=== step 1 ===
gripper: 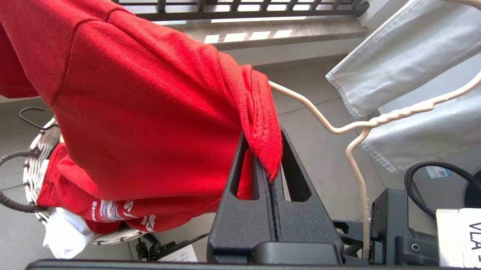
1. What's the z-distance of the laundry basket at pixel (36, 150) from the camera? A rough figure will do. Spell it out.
Fifty-two centimetres
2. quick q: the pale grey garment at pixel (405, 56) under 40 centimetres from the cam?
No
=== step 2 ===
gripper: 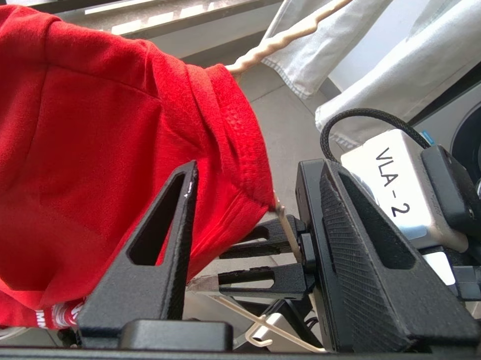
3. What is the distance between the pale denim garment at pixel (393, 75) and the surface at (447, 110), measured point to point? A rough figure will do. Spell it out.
Eighty-two centimetres
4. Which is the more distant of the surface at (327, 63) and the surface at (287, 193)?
The surface at (287, 193)
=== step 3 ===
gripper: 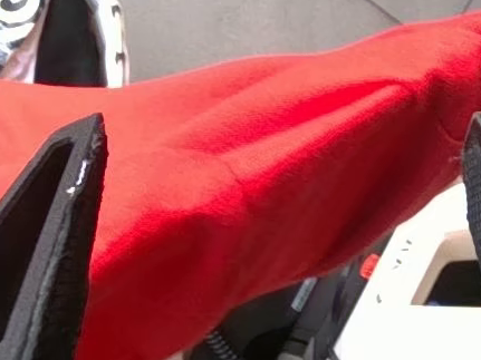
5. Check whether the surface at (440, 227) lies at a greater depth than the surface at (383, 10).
No
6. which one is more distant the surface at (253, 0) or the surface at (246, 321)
The surface at (253, 0)
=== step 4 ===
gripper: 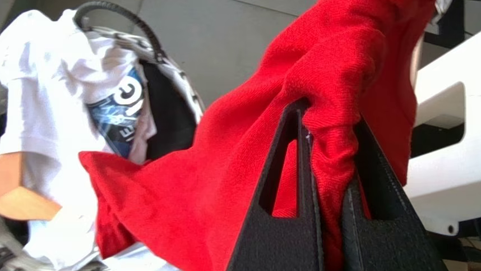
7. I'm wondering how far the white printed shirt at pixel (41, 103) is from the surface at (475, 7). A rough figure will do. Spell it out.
One hundred thirty centimetres
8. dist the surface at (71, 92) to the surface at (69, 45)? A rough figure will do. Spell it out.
Seven centimetres
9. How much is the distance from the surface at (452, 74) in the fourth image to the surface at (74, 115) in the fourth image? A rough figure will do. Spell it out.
Fifty-one centimetres
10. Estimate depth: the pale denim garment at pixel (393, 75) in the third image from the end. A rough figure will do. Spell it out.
Sixty-two centimetres
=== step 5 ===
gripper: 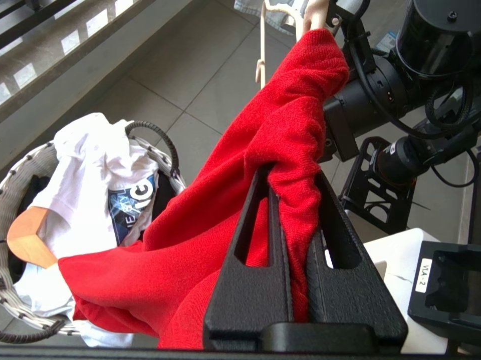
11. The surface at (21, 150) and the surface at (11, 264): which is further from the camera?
The surface at (21, 150)
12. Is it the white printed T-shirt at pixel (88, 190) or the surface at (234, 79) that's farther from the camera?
The surface at (234, 79)
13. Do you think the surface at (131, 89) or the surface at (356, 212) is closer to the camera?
The surface at (356, 212)
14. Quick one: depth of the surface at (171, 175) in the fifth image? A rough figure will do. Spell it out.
Seventy centimetres
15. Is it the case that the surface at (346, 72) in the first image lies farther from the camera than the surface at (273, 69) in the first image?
No
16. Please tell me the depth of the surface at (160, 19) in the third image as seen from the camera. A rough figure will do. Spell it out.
One hundred three centimetres
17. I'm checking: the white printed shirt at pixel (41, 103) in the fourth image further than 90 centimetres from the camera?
No
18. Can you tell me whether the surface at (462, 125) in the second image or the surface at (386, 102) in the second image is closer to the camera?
The surface at (386, 102) in the second image
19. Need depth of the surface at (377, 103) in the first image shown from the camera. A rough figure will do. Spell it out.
Seventy-three centimetres
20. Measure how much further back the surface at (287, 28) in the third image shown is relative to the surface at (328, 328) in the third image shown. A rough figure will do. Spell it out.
Fifty-three centimetres
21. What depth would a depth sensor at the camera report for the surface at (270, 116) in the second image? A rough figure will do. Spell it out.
One hundred thirty-three centimetres
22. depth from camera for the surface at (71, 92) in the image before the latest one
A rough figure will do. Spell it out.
Fifty-eight centimetres
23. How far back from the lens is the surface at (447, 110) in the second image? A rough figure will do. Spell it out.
One hundred twenty-six centimetres
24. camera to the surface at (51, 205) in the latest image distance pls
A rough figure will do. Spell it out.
Sixty-one centimetres
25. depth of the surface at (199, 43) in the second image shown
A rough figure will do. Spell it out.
One hundred sixteen centimetres
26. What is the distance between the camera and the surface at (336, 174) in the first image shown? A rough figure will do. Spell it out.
One hundred twenty-one centimetres
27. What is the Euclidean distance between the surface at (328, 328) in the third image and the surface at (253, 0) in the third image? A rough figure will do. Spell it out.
Sixty-four centimetres
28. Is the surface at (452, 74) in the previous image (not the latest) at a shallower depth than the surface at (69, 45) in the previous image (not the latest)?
Yes
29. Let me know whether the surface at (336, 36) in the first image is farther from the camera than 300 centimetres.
No
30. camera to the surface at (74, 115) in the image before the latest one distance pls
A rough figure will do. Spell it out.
Fifty-seven centimetres
